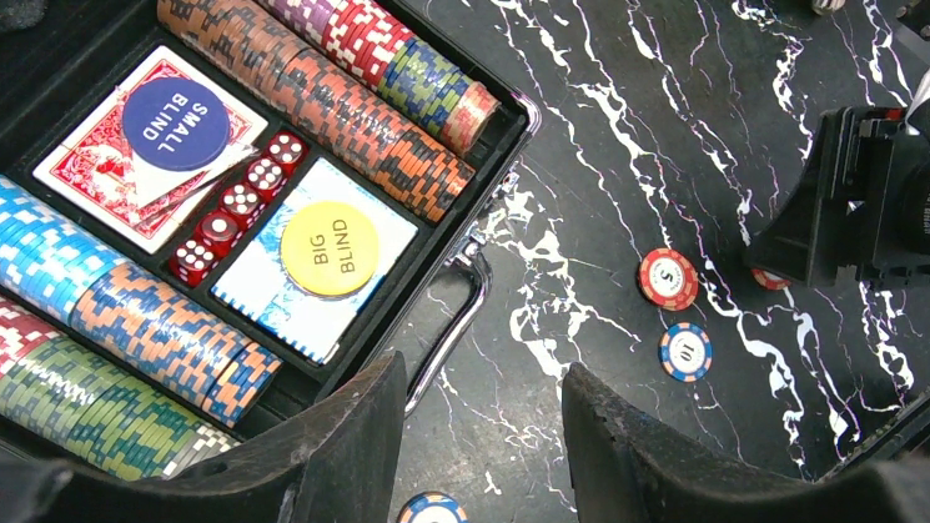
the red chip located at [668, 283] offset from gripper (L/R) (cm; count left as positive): -12.4
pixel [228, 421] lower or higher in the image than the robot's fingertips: lower
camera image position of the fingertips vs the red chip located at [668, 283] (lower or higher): lower
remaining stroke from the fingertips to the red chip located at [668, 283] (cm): 16.3
